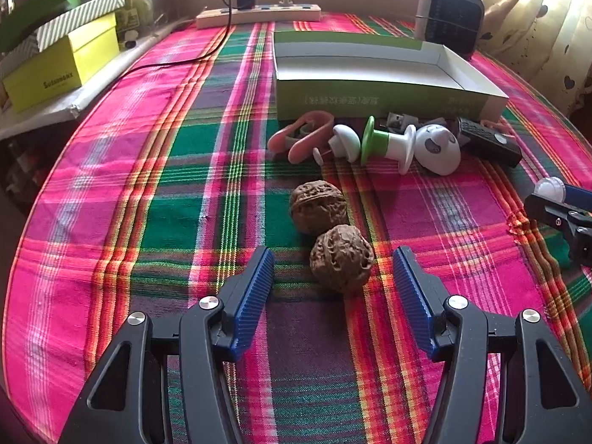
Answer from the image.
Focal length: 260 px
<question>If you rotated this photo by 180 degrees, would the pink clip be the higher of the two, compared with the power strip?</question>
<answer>yes</answer>
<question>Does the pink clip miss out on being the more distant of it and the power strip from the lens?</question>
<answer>yes</answer>
